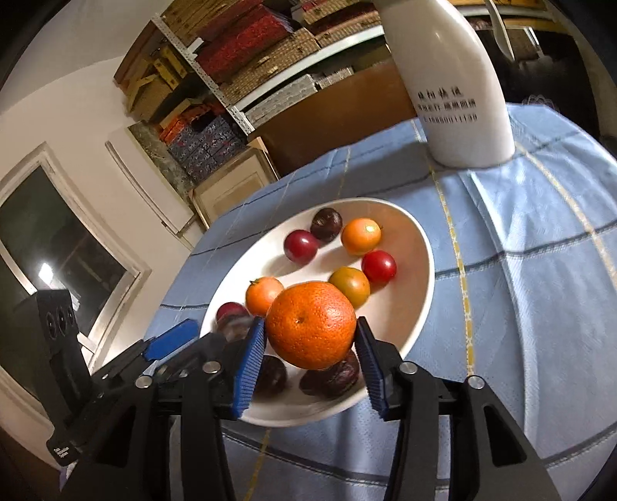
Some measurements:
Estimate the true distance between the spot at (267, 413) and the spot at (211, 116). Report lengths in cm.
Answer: roughly 161.0 centimetres
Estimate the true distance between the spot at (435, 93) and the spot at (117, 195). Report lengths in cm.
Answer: roughly 152.3 centimetres
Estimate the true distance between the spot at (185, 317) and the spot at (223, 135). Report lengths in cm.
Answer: roughly 119.8 centimetres
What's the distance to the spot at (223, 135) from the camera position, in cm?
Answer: Roughly 118.9 centimetres from the viewpoint.
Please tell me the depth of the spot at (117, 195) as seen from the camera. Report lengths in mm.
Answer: I'd say 1012 millimetres.
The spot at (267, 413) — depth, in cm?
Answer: Approximately 15.0 centimetres.
